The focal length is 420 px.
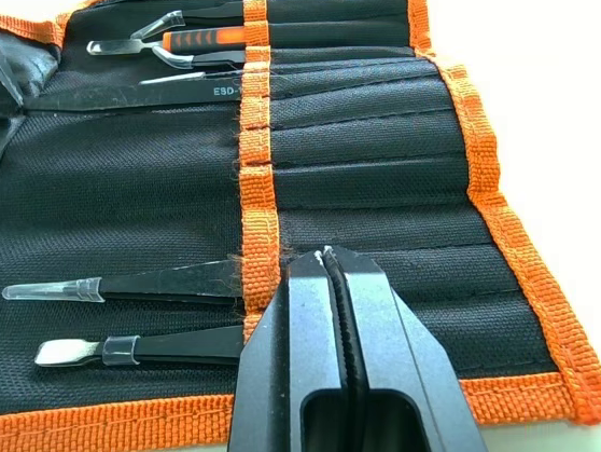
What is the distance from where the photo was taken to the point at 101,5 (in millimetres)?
194

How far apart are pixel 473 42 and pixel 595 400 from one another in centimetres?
13.1

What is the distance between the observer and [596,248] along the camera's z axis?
0.353ft

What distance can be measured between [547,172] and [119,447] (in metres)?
0.130

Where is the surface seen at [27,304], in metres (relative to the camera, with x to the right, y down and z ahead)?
(-0.070, 0.020, 0.104)

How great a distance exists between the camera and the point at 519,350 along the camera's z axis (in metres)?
0.095

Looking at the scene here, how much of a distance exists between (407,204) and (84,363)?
0.093m

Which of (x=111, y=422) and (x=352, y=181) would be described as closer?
(x=111, y=422)

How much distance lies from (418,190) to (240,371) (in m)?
0.080

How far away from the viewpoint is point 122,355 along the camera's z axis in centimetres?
9.4

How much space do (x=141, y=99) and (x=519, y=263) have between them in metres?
0.133

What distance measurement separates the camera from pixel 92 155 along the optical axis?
0.445 ft

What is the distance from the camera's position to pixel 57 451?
8.5 centimetres

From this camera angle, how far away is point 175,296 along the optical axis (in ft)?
0.341

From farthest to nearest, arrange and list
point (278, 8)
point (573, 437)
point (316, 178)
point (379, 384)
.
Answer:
point (278, 8) → point (316, 178) → point (573, 437) → point (379, 384)

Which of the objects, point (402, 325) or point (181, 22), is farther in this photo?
point (181, 22)

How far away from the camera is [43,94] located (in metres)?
0.159

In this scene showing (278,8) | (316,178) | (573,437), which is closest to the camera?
(573,437)

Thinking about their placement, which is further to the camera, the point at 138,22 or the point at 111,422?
the point at 138,22

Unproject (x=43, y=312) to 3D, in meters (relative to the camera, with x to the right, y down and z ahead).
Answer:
(-0.065, 0.022, 0.103)

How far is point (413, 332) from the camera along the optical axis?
0.225 feet

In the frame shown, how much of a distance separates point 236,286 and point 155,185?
45 millimetres

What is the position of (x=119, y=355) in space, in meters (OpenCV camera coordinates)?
(-0.041, 0.029, 0.094)
